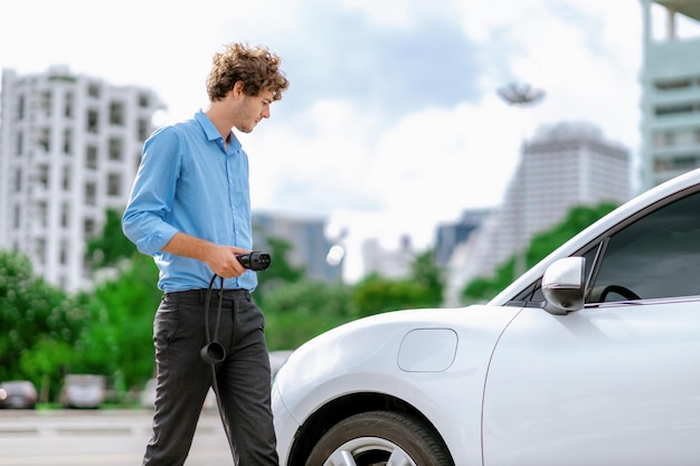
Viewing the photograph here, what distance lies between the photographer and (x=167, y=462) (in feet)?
12.5

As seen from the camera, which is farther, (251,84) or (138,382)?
(138,382)

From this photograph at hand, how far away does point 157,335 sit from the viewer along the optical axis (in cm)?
385

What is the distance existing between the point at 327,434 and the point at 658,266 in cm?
137

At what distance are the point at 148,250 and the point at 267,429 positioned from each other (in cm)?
73

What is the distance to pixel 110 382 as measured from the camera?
73.6 metres

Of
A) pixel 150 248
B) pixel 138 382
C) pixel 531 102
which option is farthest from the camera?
pixel 138 382

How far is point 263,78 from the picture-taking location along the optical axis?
3854mm

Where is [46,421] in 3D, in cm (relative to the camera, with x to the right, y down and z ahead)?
(-763, 475, 2902)

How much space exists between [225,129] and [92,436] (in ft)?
53.6

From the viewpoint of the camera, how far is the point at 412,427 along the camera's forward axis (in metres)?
4.11

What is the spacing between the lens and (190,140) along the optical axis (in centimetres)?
385

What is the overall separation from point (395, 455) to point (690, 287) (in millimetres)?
1186

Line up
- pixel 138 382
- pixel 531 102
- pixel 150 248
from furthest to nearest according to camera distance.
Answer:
pixel 138 382, pixel 531 102, pixel 150 248

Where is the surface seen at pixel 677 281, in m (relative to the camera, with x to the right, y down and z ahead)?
(1.08, 0.16, 3.81)

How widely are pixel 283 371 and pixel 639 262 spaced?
1496mm

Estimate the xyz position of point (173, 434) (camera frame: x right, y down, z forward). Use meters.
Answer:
(-0.58, 0.66, 3.81)

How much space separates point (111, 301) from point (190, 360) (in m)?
58.8

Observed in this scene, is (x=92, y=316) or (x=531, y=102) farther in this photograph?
(x=92, y=316)

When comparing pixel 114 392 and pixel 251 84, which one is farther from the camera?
pixel 114 392

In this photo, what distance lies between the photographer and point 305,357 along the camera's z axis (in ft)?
14.7

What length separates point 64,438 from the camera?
59.5 feet

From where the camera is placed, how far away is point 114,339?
58.8 m
